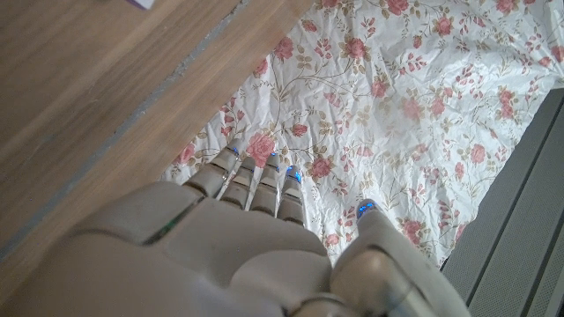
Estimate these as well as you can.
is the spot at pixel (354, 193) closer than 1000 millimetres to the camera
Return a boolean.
True
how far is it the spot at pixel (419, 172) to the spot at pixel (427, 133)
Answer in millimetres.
The 3D distance between the spot at pixel (419, 172) and the spot at pixel (427, 133) comes to 113 millimetres.
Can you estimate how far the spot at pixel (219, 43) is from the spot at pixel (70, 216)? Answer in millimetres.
From the spot at pixel (70, 216) to the spot at pixel (219, 43) it is 287 millimetres.
